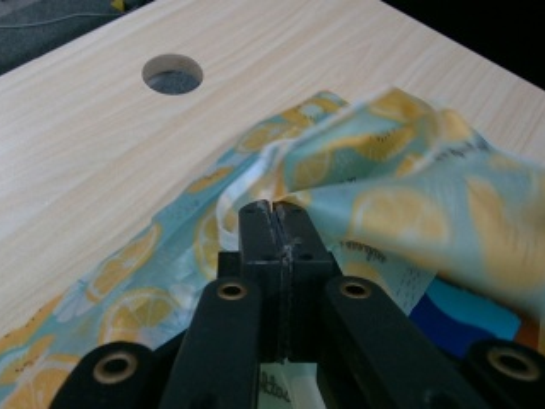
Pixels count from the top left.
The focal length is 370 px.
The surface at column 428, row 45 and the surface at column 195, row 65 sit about 23.9 cm from each other.
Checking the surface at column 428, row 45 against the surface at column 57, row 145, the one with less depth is the surface at column 57, row 145.
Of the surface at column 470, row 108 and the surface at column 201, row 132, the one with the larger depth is the surface at column 470, row 108.
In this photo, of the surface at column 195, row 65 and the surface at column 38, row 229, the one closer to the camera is the surface at column 38, row 229.
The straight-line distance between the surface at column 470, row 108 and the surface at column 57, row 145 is 34.7 cm.
